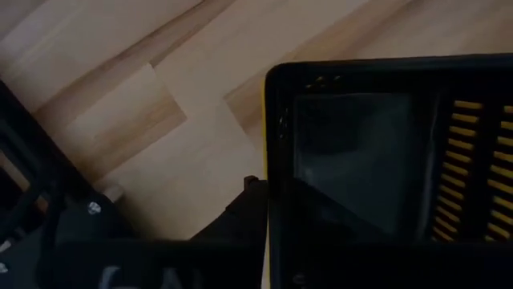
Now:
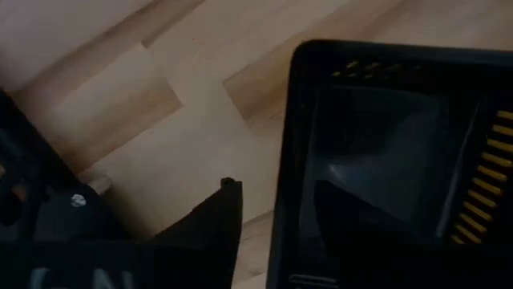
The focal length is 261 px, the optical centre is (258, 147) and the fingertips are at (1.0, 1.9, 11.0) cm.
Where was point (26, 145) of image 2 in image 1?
[47, 159]
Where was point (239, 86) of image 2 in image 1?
[238, 99]
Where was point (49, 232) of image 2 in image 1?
[67, 238]
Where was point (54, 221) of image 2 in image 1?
[72, 228]
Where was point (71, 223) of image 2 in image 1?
[87, 229]
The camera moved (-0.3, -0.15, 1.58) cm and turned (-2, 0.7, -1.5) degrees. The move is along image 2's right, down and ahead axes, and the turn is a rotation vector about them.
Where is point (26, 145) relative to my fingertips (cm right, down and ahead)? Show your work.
Same point in image 1: (47, 159)
Lens distortion: small
With the camera's turn undone = (47, 159) rotated by (2, -0.7, 1.5) degrees = (42, 144)
Shift in x = 42 - 26 = 16 px
Pixels from centre = 42 - 258 = -216 px
Depth = (focal length * move right - pixels from centre * move ahead) / shift = (261 * (-0.3) - (-216) * 1.58) / 16 = (-78.3 - (-341.28)) / 16 = 262.98 / 16 = 16.4 cm
Right of the camera ~ -14.8 cm
Down from the camera ~ -0.1 cm
From the fingertips = (right, down, depth) - fingertips = (-14.8, -0.1, 16.4) - (1.0, 1.9, 11.0) = (-15.8, -2.0, 5.4) cm
Between the fingers? no
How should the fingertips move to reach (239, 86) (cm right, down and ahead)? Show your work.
Same point in image 1: (238, 99)
Lens distortion: small
With the camera's turn undone = (238, 99) rotated by (2, -0.7, 1.5) degrees = (236, 89)
Shift in x = 236 - 239 = -3 px, too small to triangulate
Estimated depth ~ 16.0 cm
Right of the camera = (x - centre x) * depth / focal length = (239 - 258) * 16.0 / 261 = -1.2 cm
Down from the camera = (y - centre y) * depth / focal length = (86 - 147) * 16.0 / 261 = -3.7 cm
From the fingertips = (right, down, depth) - fingertips = (-1.2, -3.7, 16.0) - (1.0, 1.9, 11.0) = (-2.2, -5.6, 5.0) cm
Between the fingers? no
